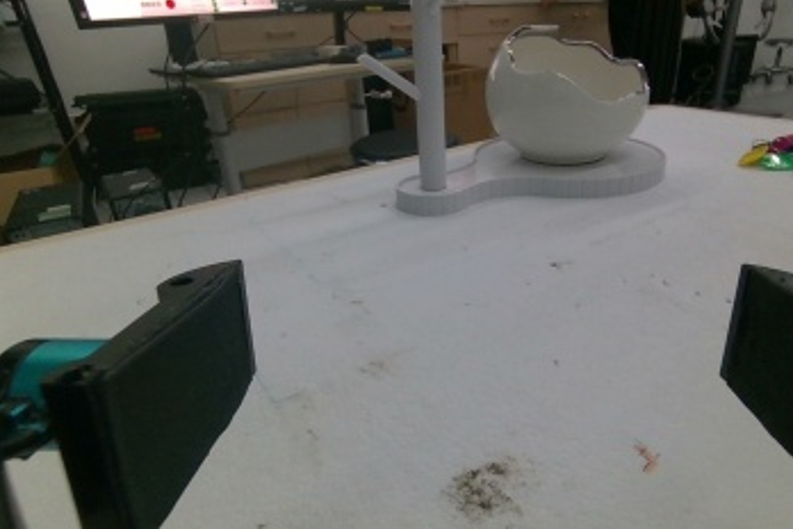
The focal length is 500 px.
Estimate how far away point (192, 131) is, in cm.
232.6
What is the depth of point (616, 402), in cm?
18.8
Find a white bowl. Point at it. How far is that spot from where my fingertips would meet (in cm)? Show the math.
Where the fingertips would meet: at (479, 288), depth ≈ 11.4 cm
White bowl: at (566, 94), depth ≈ 37.1 cm
Forward = object depth − fingertip depth = 37.1 − 11.4 = 25.7 cm
Right of the fingertips ≈ 8.7 cm
Down from the fingertips ≈ -12.8 cm
Total distance = √(forward² + right² + down²) = √(25.7² + 8.7² + (-12.8)²) = 30.0 cm
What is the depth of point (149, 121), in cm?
227.5
